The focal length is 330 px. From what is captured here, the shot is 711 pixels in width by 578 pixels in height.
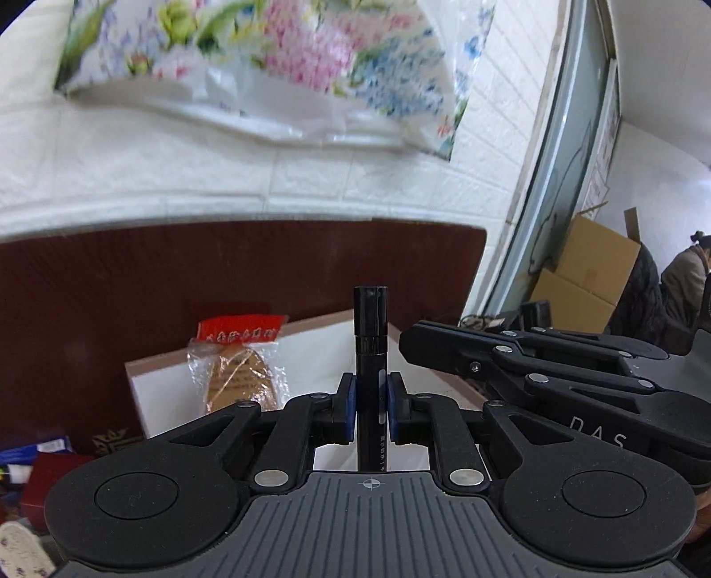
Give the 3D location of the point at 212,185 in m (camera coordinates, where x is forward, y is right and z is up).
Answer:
(0.252, -0.134, 0.100)

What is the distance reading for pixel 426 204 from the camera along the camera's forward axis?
504 mm

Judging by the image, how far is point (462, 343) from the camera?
13.5 centimetres

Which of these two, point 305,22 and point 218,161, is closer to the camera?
point 305,22

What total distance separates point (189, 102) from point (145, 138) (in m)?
0.04

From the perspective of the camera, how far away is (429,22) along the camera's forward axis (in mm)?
209

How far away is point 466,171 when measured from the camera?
0.55 meters

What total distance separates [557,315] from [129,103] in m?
1.43

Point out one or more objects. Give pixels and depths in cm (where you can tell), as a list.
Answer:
- dark red board [89, 303]: 19.0 cm
- person [689, 276]
- black marker pen [370, 338]: 12.6 cm
- cardboard box [165, 383]: 25.4 cm
- red header [241, 328]: 29.7 cm

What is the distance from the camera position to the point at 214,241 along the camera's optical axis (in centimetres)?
25.6

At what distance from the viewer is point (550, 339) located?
13.9cm

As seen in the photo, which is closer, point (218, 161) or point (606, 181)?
point (218, 161)

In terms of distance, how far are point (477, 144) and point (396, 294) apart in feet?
1.04

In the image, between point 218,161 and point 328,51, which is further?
point 218,161

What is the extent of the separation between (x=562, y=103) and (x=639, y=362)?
3.079ft

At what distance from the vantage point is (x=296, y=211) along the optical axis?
0.33m

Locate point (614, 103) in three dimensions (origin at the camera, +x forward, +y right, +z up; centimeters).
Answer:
(135.4, 154.3, 123.6)

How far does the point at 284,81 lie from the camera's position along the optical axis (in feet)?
0.72
